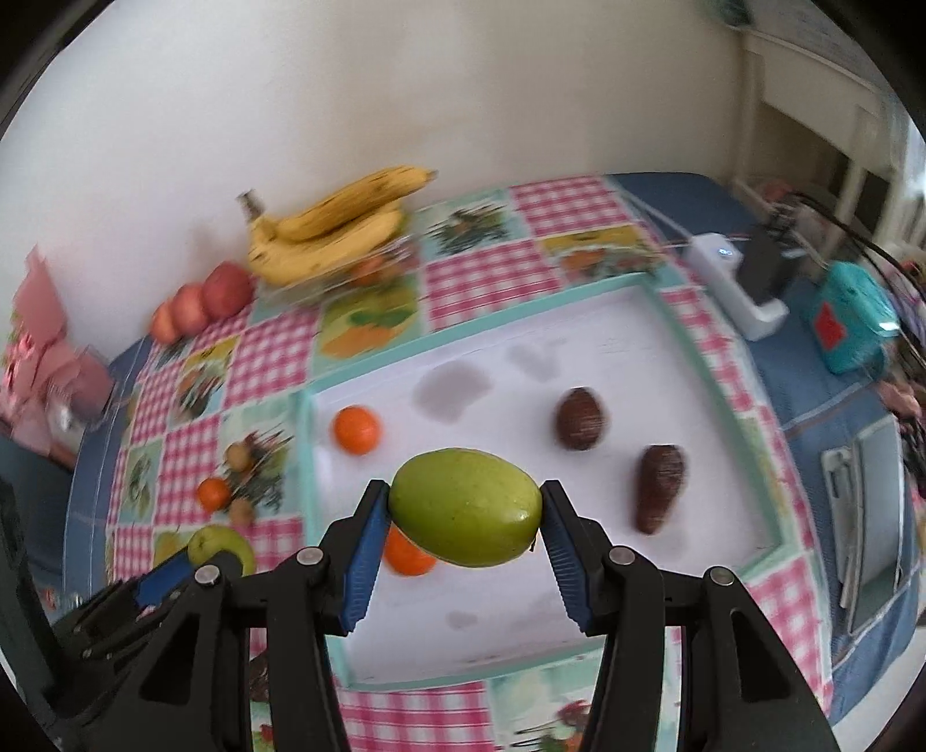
Q1. Which horizontal direction in the image must a gripper holding the green mango go to deliver it to the wrinkled dark brown date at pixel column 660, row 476, right or left?
A1. right

Q2. To drag a cursor across this photo from the white charger to the green mango, which way would you move the mouse, right or left?
A2. left

